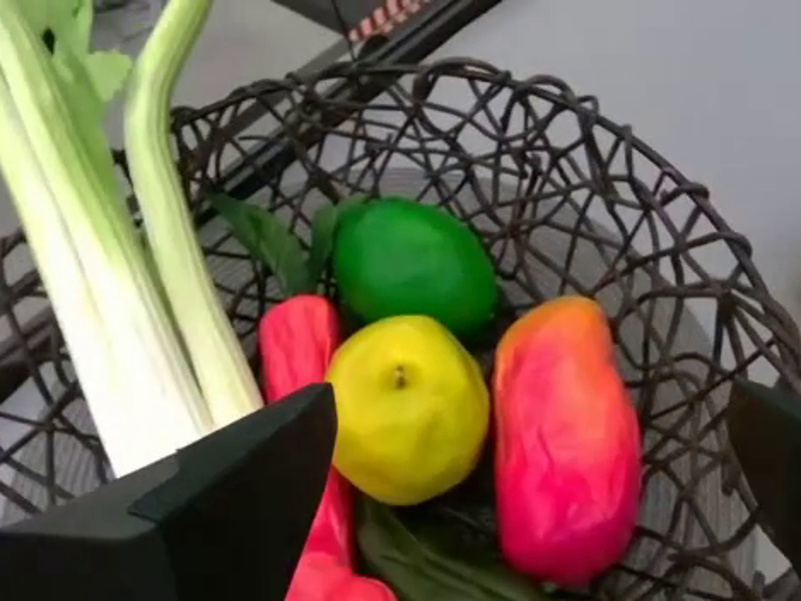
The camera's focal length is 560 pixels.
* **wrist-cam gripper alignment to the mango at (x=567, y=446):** 2.2 centimeters to the right, 6.0 centimeters down
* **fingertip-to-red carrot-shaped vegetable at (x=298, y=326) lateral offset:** 9.2 centimeters to the left
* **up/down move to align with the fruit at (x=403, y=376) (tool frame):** 4.0 centimeters down
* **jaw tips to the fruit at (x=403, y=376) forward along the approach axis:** 9.5 centimeters
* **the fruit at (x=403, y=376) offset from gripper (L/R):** 3.9 centimeters to the left
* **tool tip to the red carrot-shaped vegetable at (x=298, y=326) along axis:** 13.6 centimeters
